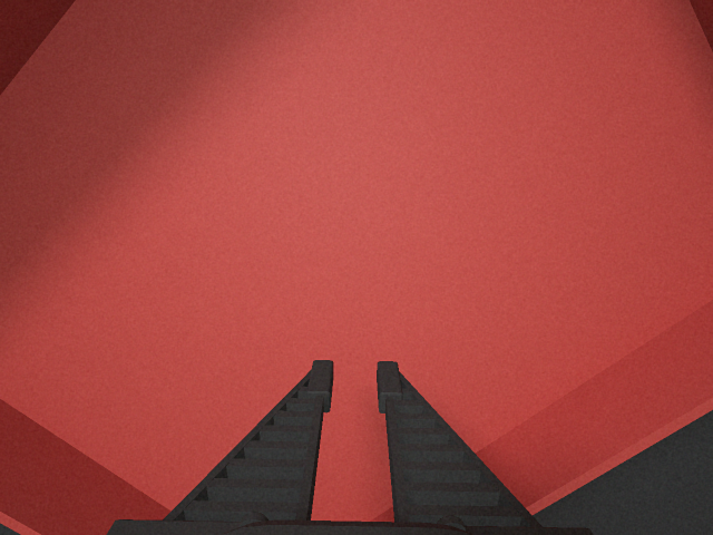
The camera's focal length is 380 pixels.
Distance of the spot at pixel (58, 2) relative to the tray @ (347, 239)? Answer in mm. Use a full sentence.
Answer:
The Euclidean distance from the tray @ (347, 239) to the spot at pixel (58, 2) measures 118 millimeters.
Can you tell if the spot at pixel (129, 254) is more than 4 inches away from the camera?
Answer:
Yep.
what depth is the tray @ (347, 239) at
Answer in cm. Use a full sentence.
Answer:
The tray @ (347, 239) lies at roughly 15.1 centimeters from the camera.
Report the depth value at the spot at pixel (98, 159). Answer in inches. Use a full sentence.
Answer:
The spot at pixel (98, 159) is at a depth of 5.4 inches.
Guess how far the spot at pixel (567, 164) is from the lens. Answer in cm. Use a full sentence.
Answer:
The depth of the spot at pixel (567, 164) is 14.4 centimeters.
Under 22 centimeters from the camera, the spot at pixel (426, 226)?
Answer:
Yep.
